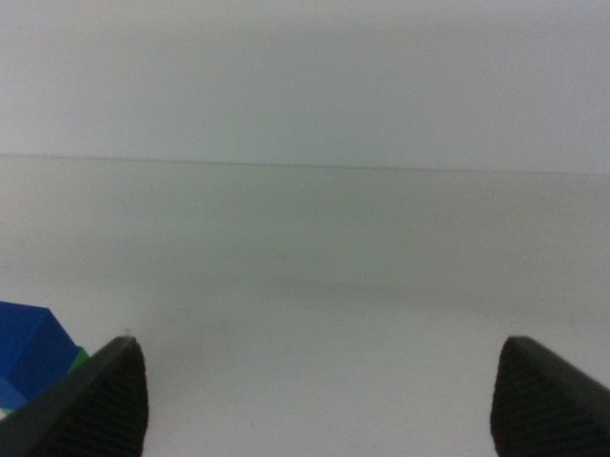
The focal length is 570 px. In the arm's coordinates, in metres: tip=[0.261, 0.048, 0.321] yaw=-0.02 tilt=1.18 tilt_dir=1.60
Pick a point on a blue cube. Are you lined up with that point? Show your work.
Blue cube: pixel (6, 352)
Spot straight below the gripper: below the picture
Error right in the picture ≈ -0.200 m
Error up in the picture ≈ 0.140 m
Picture right, in the arm's axes = (cos(yaw), sin(yaw)) = (cos(-0.02), sin(-0.02)) = (1.000, -0.020)
Picture up, in the arm's axes = (-sin(yaw), cos(yaw)) = (0.020, 1.000)
Move = error right × picture right + error up × picture up = -0.200 × (1.000, -0.020) + 0.140 × (0.020, 1.000) = (-0.197, 0.144) m
Target = tip + move = (0.261, 0.048) + (-0.197, 0.144) = (0.064, 0.192) m
Distance to move = √((-0.197)² + 0.144²) = 0.244 m
Lined up (within 0.02 m)? 0.244 ≥ 0.02, so no
